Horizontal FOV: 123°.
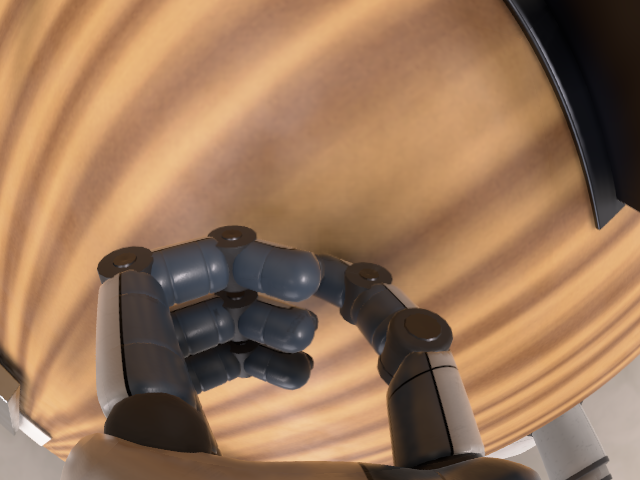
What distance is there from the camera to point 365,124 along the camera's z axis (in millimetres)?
110

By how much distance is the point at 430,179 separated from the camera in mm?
119

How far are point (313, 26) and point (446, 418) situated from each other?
13.2 cm

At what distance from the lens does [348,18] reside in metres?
0.091

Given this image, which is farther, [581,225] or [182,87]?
[581,225]

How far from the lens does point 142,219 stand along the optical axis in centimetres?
13.2

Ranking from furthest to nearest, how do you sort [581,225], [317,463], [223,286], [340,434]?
[340,434] → [581,225] → [223,286] → [317,463]

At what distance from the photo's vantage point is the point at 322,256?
5.00 inches

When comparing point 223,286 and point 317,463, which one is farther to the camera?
point 223,286

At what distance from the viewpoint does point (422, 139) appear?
111mm

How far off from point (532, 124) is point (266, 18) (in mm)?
122

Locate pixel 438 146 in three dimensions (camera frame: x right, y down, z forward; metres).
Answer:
(0.049, -0.039, 0.112)

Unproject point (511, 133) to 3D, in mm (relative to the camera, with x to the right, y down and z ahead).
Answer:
(84, -47, 106)

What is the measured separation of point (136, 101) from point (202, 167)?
0.046m

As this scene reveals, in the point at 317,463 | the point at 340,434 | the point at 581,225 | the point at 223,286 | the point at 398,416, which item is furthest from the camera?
the point at 340,434

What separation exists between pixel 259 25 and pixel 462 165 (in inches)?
3.98

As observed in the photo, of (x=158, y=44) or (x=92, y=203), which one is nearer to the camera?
(x=158, y=44)

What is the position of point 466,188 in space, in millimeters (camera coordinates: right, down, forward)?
(65, -23, 119)

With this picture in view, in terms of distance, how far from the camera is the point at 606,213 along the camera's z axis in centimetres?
11.4

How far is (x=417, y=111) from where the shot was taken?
10.6 centimetres

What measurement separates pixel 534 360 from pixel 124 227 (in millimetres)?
290

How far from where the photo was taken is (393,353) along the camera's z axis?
8.7 centimetres

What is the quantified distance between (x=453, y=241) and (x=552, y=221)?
0.061 m
